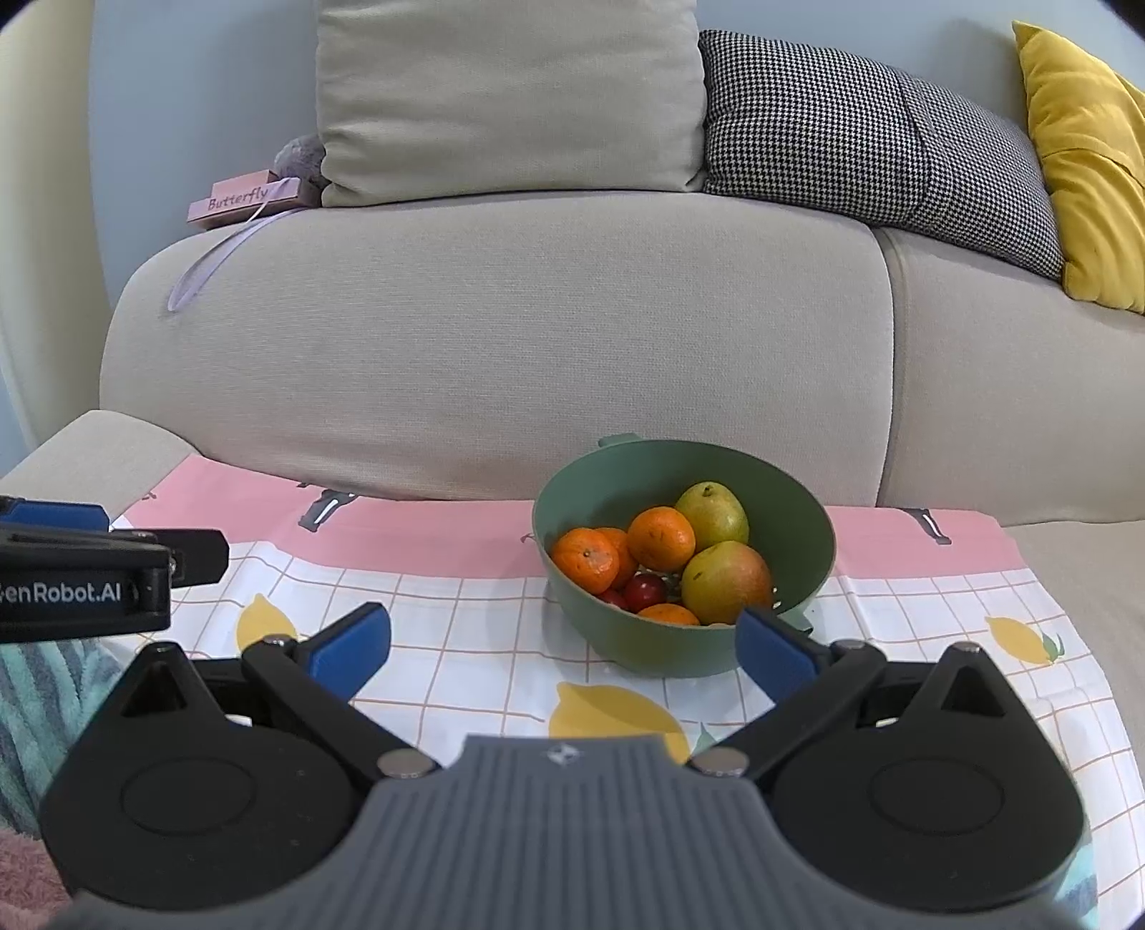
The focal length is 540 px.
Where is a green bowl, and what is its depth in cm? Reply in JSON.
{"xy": [630, 476], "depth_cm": 40.9}
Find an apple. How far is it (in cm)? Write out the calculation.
Position in the image: (645, 589)
Opposite edges: (624, 599), (664, 582)
Size in the image = sqrt((664 - 624)^2 + (599 - 582)^2) = 43 px
Physical size: about 3.0 cm
Depth = focal length * physical size / size in the image = 540 * 3.0 / 43 = 37.7 cm
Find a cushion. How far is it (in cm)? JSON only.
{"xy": [443, 98], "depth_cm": 41.4}
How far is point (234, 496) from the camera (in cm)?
46.3
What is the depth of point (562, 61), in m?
0.397
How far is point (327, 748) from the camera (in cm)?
6.1
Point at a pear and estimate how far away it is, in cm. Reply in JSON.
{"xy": [717, 518], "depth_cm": 36.4}
